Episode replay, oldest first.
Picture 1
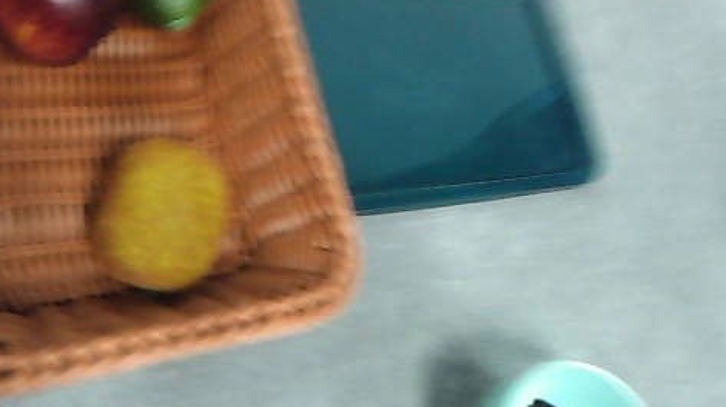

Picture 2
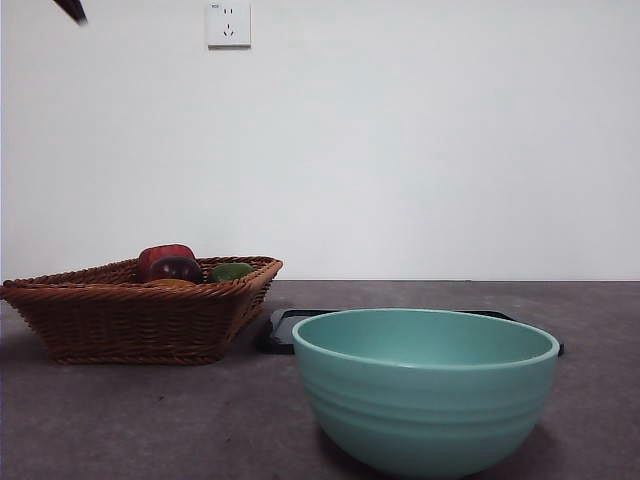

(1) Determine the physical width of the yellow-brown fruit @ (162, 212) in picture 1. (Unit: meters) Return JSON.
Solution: {"estimate_m": 0.061}
